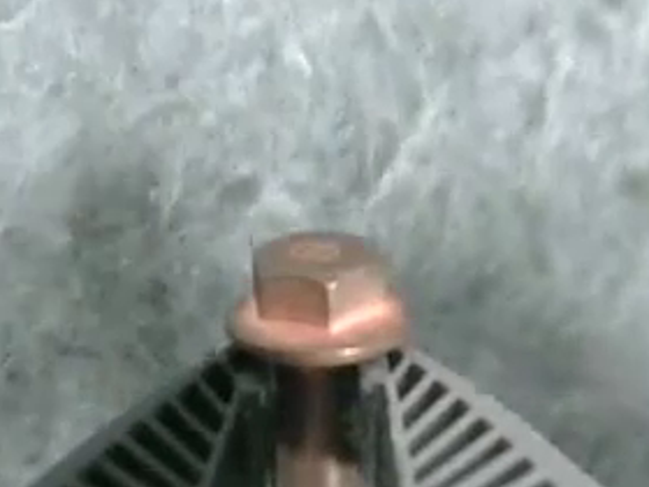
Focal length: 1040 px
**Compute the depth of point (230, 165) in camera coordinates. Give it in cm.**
16.6 cm

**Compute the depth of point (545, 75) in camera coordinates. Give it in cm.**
16.6 cm

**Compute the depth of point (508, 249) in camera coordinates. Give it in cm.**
16.5 cm

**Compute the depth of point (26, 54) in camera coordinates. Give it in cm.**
16.7 cm

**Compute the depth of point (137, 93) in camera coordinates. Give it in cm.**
16.7 cm

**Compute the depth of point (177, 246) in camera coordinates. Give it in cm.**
16.6 cm

